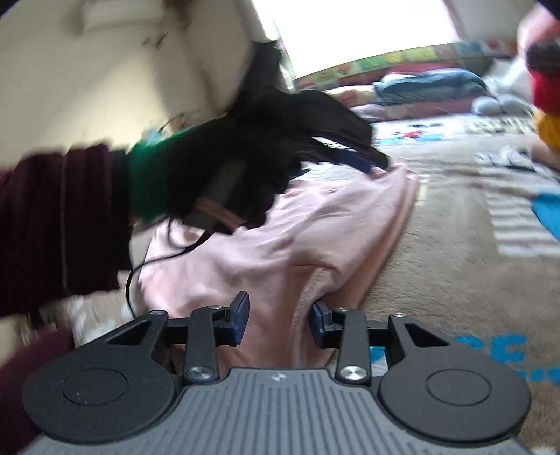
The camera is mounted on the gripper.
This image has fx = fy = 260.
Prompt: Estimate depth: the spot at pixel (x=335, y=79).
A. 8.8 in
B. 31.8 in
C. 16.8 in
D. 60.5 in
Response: D

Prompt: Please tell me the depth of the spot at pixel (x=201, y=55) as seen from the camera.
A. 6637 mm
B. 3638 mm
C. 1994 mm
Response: C

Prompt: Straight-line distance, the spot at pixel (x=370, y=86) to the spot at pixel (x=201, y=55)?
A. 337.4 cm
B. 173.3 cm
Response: B

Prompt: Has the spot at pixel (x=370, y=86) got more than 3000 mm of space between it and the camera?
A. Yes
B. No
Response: B

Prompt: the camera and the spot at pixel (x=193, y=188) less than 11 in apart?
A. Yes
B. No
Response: A

